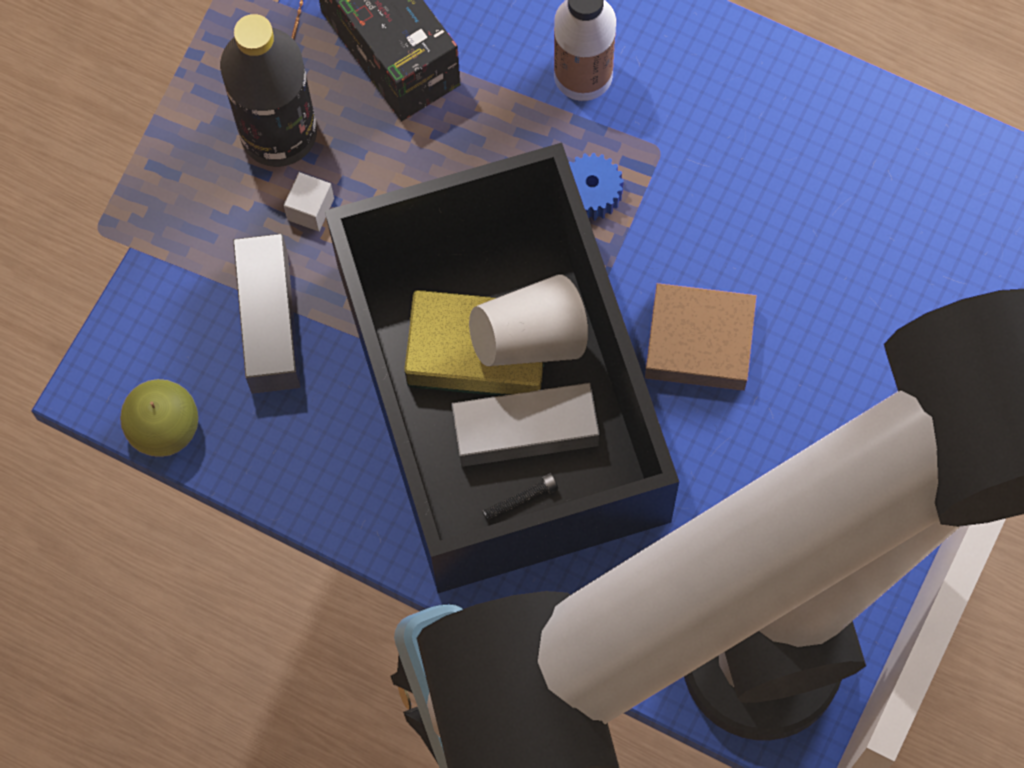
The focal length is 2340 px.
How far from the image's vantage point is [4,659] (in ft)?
9.054

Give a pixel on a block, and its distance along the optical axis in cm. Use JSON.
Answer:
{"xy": [525, 424], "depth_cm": 190.5}

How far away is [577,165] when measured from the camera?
199.1 cm

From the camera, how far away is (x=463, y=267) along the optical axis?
6.511ft

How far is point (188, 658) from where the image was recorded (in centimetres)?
275.7

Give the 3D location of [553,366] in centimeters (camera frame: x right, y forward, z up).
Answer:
(3.5, 195.5, 1.5)

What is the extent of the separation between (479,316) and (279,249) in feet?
0.639

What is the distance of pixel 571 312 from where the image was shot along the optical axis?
1.868 metres

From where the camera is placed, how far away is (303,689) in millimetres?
2744

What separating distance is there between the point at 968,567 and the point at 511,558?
420mm

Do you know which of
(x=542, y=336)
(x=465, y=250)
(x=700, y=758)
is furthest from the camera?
(x=700, y=758)

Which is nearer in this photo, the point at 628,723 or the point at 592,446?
the point at 592,446

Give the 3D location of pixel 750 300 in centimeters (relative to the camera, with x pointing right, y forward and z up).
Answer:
(19.9, 194.6, 7.0)

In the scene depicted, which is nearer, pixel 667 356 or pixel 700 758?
pixel 667 356

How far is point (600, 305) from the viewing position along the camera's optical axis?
187.4 centimetres

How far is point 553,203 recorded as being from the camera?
197.9 centimetres

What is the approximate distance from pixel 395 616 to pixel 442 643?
1424 millimetres

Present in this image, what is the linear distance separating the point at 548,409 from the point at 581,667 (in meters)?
0.595

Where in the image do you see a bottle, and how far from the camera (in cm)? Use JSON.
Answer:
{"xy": [268, 93], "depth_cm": 189.2}
